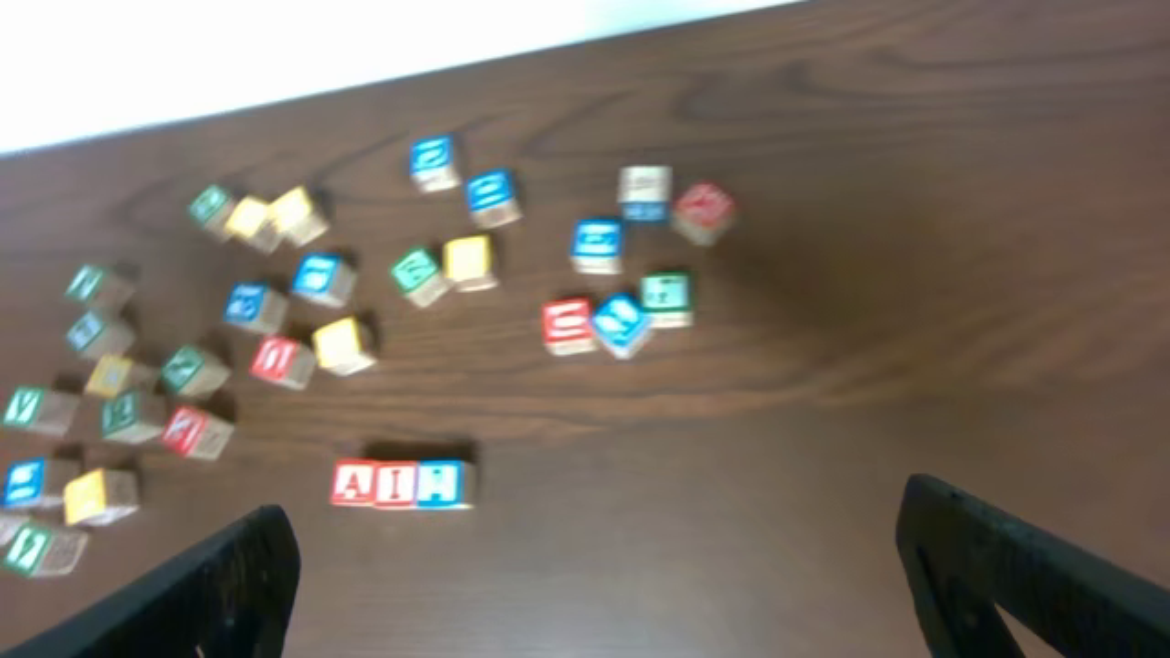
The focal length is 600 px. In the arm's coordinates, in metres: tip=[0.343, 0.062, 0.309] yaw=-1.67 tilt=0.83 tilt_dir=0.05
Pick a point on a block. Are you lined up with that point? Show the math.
Block: pixel (494, 203)
Where the gripper would land, going straight down: (657, 561)
Offset right in the picture ≈ -0.113 m
Offset up in the picture ≈ 0.256 m
Picture right, in the arm's axes = (cos(yaw), sin(yaw)) = (cos(-1.67), sin(-1.67)) = (-0.099, -0.995)
Picture up, in the arm's axes = (-sin(yaw), cos(yaw)) = (0.995, -0.099)
Move = offset right × picture right + offset up × picture up = -0.113 × (-0.099, -0.995) + 0.256 × (0.995, -0.099) = (0.266, 0.087) m
New position = tip + move = (0.343, 0.062) + (0.266, 0.087) = (0.609, 0.149) m
Length of the move = √(0.266² + 0.087²) = 0.280 m
Lined up (within 0.02 m)? 0.280 ≥ 0.02, so no
